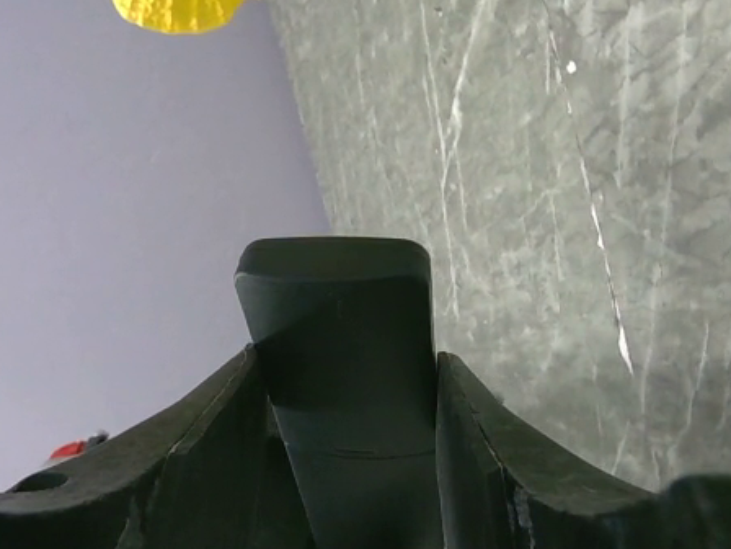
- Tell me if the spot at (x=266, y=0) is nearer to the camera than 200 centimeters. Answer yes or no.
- yes
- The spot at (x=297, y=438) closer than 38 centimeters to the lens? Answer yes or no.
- yes
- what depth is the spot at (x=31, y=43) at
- approximately 74.0 centimeters
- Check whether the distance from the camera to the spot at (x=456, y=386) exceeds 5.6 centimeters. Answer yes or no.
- yes
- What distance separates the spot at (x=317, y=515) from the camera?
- approximately 17.4 centimeters
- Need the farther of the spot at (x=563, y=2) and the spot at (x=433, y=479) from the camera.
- the spot at (x=563, y=2)
